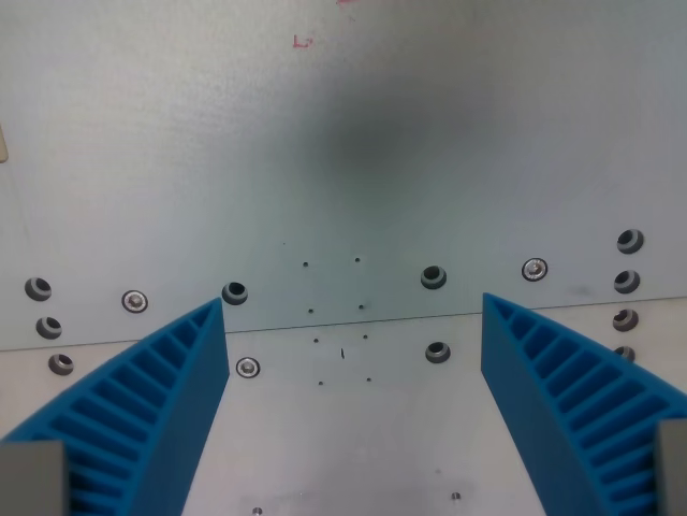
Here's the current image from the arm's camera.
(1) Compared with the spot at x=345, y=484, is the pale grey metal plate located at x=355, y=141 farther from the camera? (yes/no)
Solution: No.
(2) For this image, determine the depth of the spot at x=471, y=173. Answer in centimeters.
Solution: Close to 43.2 centimeters.
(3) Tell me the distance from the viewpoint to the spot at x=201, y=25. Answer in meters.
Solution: Depth: 0.394 meters.
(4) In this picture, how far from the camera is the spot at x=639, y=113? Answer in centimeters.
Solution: That's 41.8 centimeters.
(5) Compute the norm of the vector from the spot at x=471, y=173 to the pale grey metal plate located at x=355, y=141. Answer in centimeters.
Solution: 8.0 centimeters
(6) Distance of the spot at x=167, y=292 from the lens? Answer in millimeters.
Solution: Maybe 462 millimeters.
